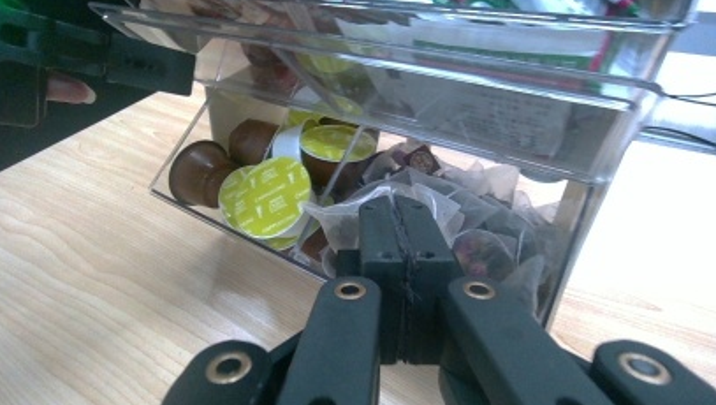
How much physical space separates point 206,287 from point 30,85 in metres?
0.174

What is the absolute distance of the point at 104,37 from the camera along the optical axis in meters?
0.187

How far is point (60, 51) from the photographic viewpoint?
0.175 meters

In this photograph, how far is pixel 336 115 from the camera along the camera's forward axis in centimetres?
21.9

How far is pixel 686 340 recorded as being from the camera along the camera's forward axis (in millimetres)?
238

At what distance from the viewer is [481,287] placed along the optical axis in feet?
0.245

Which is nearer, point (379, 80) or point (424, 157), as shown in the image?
point (379, 80)

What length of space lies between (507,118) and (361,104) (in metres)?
0.078

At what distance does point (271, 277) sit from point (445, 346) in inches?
9.37

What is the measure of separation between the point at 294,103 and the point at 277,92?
0.043 feet

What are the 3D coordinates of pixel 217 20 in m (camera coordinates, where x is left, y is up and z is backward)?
(0.066, 0.085, -0.179)

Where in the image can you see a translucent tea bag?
(352,220)

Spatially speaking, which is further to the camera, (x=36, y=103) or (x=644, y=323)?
(x=644, y=323)

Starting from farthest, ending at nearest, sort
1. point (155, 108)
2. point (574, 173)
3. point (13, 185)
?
point (155, 108)
point (13, 185)
point (574, 173)

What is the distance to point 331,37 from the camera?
157 millimetres

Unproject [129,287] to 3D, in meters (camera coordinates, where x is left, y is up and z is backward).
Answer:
(0.182, -0.068, -0.301)

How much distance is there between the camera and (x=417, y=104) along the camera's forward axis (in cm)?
17.8

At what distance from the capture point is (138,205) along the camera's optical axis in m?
0.379
